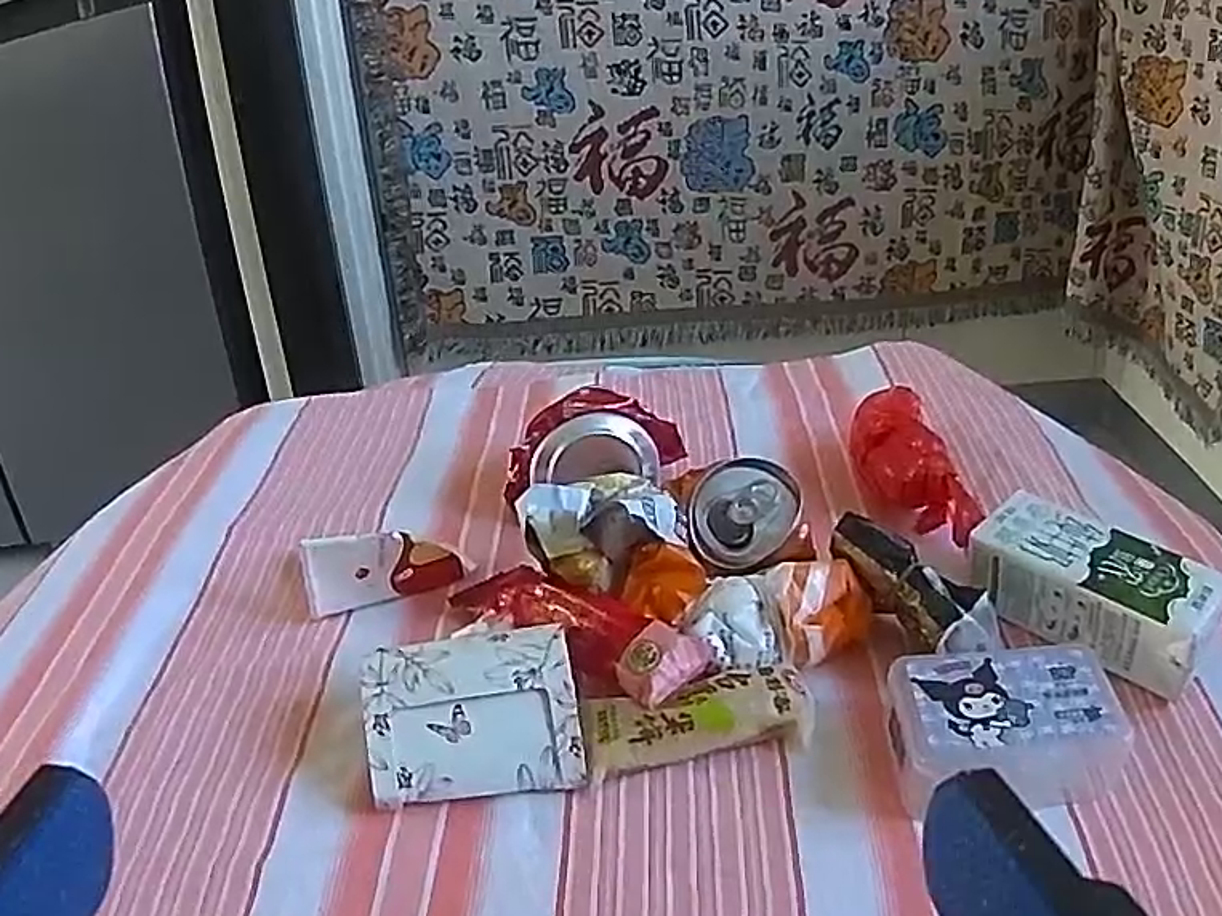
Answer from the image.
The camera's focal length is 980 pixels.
One statement says the red wrapper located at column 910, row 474 is right of the image centre; another says it is left. Which should be accepted, the first or the second? Answer in JSON. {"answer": "the first"}
Would the red wrapper be right of centre in a horizontally flipped copy of this image? Answer in JSON. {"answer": "no"}
